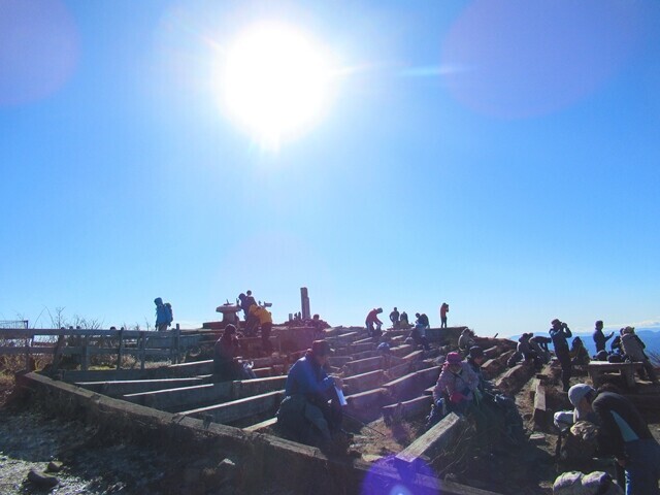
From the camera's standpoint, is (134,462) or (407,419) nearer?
(134,462)

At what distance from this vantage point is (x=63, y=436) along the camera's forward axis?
18.1 ft

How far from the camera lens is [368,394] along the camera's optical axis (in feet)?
28.7

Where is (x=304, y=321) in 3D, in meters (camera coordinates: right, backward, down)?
(-1.12, -19.02, 3.26)

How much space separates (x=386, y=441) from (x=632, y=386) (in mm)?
6347

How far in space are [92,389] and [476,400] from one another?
640 cm

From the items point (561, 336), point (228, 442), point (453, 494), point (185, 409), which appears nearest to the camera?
point (453, 494)

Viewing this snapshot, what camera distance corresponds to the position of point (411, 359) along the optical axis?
14.1m

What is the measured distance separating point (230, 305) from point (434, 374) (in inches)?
305

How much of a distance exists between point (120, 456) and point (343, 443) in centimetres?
255

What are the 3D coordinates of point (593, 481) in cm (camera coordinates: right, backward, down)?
(257, -420, 228)

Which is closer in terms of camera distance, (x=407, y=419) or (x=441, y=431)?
(x=441, y=431)

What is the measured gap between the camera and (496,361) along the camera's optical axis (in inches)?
594

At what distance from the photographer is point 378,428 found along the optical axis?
764 centimetres

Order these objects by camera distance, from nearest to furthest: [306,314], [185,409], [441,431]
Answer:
[441,431] → [185,409] → [306,314]

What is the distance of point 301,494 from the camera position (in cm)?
412

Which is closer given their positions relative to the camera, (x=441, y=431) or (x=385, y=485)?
(x=385, y=485)

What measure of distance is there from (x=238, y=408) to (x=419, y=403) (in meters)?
3.81

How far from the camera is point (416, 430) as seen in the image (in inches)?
300

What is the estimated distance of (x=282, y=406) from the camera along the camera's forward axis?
5715 millimetres

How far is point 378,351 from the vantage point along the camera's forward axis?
13711mm

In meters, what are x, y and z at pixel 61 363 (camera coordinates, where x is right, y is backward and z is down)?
(-6.13, -9.81, 2.65)

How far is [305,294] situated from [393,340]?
7080 millimetres
